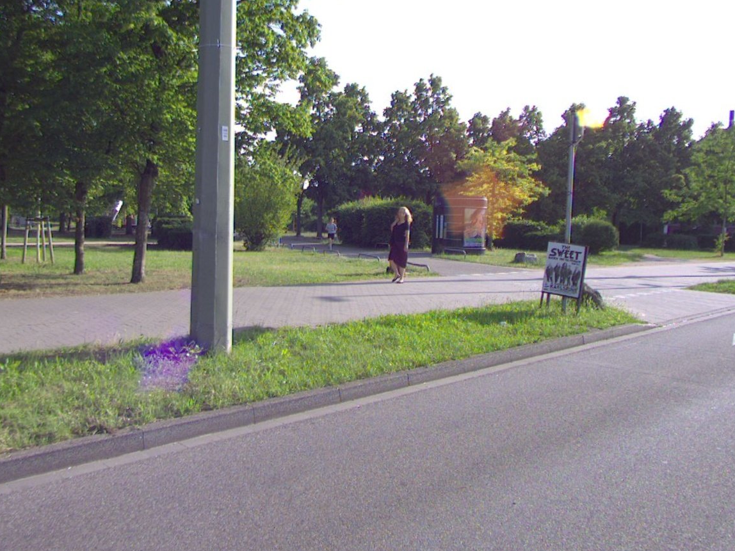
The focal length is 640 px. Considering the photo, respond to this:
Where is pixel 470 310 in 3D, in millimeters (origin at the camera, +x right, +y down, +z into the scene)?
(1601, 525, 10531)

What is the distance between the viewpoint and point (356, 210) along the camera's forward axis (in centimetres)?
3754

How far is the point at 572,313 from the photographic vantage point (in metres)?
11.2

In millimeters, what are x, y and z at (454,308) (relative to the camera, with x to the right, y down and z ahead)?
(1359, 497, 10625)

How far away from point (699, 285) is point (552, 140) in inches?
1602

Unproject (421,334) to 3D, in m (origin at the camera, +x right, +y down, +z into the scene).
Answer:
(0.64, 0.70, 8.13)

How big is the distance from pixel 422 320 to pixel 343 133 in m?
39.7

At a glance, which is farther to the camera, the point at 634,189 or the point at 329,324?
the point at 634,189

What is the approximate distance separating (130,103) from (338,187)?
3671cm

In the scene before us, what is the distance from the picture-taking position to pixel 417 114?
53468mm

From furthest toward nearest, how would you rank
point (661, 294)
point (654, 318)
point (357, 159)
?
point (357, 159) > point (661, 294) > point (654, 318)

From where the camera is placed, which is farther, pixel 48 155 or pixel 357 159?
pixel 357 159

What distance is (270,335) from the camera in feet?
24.5

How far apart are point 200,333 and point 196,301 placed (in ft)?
1.09

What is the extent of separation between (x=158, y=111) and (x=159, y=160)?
883 millimetres

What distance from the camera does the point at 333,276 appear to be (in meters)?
15.1

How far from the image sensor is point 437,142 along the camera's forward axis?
52.5 m

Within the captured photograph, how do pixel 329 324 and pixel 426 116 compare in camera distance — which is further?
pixel 426 116

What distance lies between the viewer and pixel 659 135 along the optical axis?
59.7m

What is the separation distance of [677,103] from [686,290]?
51.9 m

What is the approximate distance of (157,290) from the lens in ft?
35.3

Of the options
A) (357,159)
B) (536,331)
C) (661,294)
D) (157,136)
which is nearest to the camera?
(536,331)

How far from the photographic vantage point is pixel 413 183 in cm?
5059
